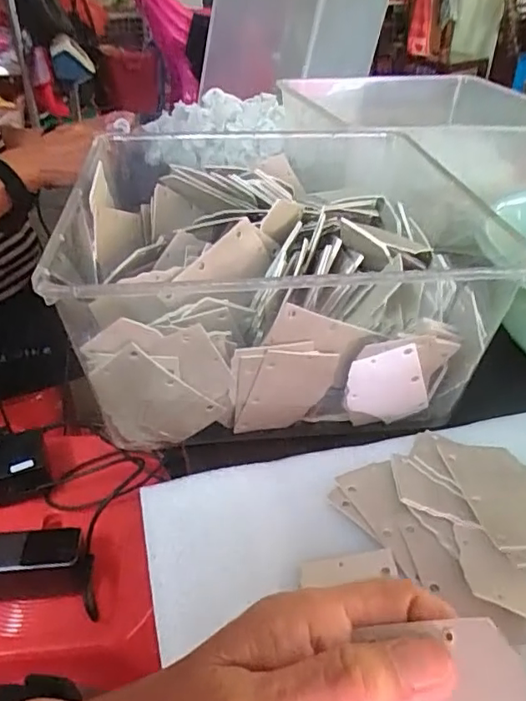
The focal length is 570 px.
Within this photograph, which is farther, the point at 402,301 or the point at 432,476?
the point at 402,301

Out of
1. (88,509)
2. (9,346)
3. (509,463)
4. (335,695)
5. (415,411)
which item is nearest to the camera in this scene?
(335,695)

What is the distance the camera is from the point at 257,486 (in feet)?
1.22

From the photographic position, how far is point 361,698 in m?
0.15

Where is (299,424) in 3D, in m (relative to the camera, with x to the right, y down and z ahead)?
(0.027, 0.055, 0.426)

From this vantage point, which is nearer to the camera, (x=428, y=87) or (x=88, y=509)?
(x=88, y=509)

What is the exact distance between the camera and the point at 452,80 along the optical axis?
2.736 ft

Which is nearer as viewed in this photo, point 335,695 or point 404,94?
point 335,695

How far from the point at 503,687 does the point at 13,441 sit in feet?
2.28

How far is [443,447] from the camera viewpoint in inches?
14.99

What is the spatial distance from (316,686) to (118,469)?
590 mm

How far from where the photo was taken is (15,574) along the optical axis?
585 millimetres

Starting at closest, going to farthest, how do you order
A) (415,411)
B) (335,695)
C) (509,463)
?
(335,695), (509,463), (415,411)

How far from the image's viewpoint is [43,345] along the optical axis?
2.863ft

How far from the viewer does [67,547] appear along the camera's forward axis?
24.01 inches

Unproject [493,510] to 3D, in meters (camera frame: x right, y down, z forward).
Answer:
(0.134, 0.093, 0.332)

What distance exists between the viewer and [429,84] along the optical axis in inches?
33.65

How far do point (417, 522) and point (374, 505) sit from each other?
0.090 ft

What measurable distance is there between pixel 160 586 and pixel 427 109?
0.85 m

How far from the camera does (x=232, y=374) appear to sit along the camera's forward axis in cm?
36.8

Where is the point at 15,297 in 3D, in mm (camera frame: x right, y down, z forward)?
(-362, -77, 838)

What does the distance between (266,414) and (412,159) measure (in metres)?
0.35

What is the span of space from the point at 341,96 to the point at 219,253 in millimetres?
611
